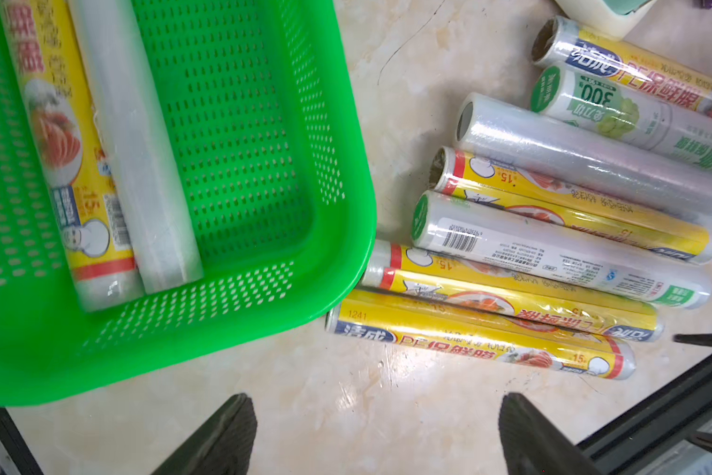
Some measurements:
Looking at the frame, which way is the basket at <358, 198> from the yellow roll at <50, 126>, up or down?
Down
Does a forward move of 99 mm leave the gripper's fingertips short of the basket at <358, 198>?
Yes
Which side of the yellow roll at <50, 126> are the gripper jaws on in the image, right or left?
Right
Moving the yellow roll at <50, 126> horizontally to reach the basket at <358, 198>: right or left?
Right
